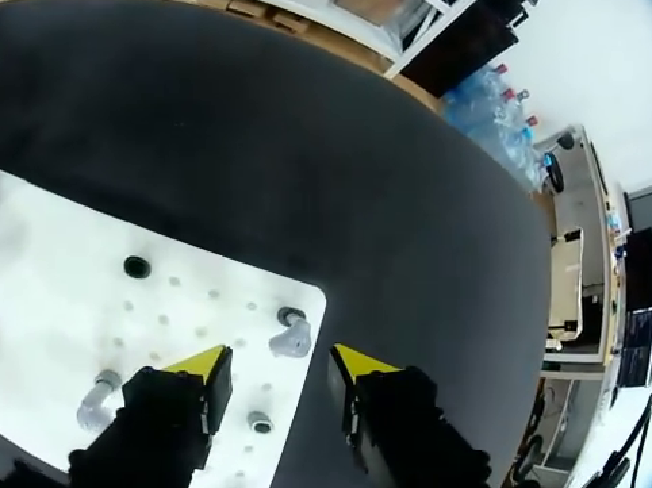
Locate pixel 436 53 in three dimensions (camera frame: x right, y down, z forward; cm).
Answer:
(62.5, -100.9, 120.1)

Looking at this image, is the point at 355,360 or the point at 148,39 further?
the point at 148,39

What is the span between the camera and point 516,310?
26.5 centimetres

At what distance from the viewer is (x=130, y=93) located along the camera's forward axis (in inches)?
5.12

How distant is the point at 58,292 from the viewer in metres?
0.09

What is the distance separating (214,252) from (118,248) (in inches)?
2.02

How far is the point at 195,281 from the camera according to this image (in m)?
0.13

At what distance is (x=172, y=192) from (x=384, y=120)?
0.17m

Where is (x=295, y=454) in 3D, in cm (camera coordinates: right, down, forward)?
(-1.4, 12.9, 13.9)

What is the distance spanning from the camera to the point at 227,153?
0.15 metres

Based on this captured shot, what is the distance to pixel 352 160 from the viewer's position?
19.1 centimetres

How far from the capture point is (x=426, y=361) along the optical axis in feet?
0.63

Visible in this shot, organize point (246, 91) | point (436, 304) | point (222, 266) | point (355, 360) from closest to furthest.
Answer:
point (355, 360) → point (222, 266) → point (246, 91) → point (436, 304)

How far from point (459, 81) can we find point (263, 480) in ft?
5.95

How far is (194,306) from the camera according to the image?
12.5 cm

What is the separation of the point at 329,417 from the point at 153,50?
0.898 ft

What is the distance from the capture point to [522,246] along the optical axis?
29.2 cm

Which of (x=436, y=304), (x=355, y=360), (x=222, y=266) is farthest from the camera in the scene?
(x=436, y=304)

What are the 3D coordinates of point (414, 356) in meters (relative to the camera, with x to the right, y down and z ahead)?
(0.066, 0.080, 0.189)

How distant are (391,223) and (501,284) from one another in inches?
6.22

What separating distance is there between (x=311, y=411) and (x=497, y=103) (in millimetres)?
1614

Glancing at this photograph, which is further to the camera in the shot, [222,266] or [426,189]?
[426,189]
